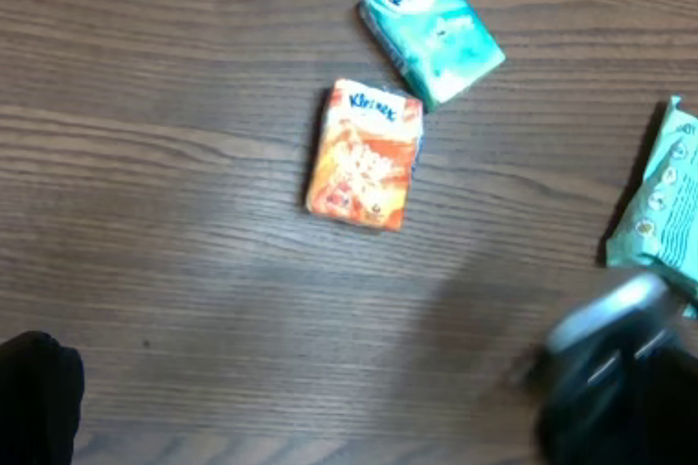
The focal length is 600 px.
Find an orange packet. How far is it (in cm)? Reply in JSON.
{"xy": [371, 133], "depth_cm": 31.9}
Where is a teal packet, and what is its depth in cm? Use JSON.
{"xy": [680, 230], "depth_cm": 35.1}
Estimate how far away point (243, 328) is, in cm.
32.1
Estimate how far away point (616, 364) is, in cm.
21.5
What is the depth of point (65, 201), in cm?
30.9
